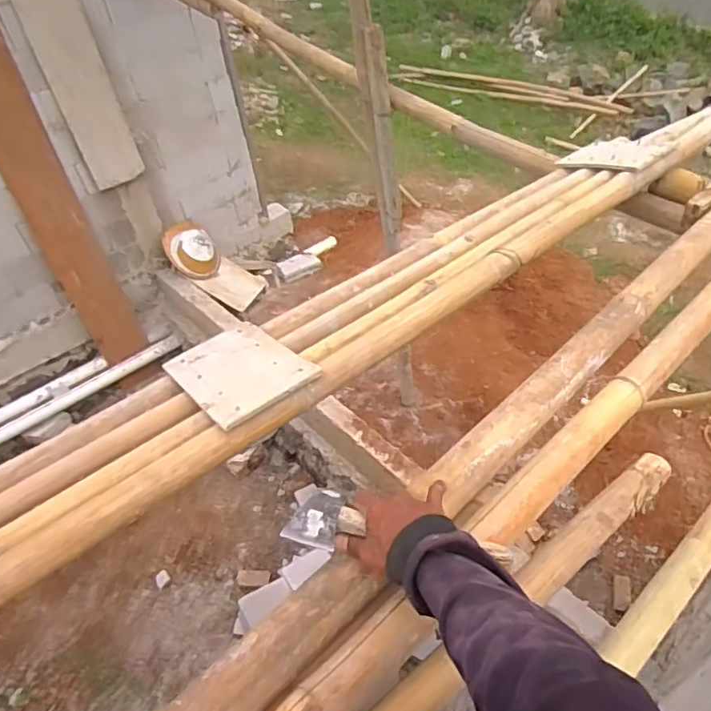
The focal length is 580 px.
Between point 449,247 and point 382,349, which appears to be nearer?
point 382,349

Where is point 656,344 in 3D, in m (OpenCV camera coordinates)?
(0.471, -0.018, 0.849)

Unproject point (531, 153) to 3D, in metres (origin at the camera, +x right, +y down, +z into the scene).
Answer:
(0.561, -0.638, 1.779)

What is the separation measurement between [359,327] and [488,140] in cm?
110.1

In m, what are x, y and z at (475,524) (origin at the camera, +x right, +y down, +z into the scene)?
(0.139, 0.192, 0.642)

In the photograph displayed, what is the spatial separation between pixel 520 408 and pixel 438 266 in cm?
49.1

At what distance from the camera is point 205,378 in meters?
1.003

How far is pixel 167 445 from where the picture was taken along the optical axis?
90.6 centimetres

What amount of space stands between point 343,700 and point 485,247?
2.865 feet

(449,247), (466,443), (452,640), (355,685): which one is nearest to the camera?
(452,640)

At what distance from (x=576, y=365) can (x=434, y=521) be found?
1.292 feet

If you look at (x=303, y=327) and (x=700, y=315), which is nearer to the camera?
(x=700, y=315)

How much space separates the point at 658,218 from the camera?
1.411 meters

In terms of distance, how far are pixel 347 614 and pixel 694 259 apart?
2.822 ft

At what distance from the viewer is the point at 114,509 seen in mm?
806

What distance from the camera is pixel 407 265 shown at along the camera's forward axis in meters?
1.213

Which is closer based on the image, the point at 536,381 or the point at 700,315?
the point at 536,381

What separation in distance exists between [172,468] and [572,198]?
1003mm

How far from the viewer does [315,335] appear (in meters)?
1.070

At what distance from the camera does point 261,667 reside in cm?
54.8

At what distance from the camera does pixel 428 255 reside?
4.031 ft

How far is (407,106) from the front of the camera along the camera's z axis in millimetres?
1963

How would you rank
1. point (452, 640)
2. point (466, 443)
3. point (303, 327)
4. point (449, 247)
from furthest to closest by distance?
point (449, 247) > point (303, 327) > point (466, 443) > point (452, 640)
